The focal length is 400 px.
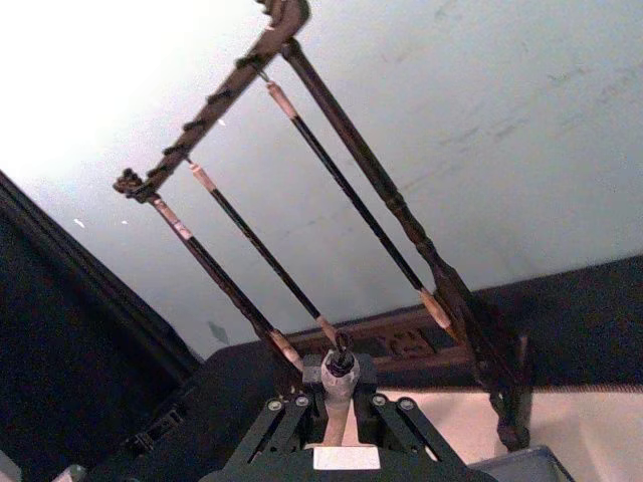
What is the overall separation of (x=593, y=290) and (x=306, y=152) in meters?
0.34

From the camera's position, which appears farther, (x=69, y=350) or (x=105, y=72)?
(x=69, y=350)

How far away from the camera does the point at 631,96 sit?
30.9cm

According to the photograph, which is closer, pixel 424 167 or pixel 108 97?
pixel 424 167

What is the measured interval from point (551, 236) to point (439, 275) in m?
0.19

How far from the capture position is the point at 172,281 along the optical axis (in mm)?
898

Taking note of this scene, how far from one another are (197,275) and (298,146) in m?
0.44

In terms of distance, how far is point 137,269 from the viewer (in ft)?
3.12

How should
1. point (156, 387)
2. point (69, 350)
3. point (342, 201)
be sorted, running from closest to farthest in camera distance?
point (342, 201) < point (69, 350) < point (156, 387)

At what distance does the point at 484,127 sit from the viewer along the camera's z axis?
37.5 centimetres

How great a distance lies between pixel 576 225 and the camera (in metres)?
0.39

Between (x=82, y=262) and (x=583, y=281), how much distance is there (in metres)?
1.06

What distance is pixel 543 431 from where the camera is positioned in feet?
0.96

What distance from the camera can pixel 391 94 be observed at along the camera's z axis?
39.9 cm

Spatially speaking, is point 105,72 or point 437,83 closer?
point 437,83

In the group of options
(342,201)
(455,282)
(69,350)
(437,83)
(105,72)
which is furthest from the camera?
(69,350)

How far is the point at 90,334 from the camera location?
3.208 feet

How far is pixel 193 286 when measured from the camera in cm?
86.6

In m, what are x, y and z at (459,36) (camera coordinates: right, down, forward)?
(0.121, -0.177, 0.339)

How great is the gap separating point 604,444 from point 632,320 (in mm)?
114

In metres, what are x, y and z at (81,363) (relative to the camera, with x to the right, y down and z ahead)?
(-0.572, 0.294, 0.945)

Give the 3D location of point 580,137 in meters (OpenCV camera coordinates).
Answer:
(0.227, -0.091, 0.341)

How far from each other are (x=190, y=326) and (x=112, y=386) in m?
0.23
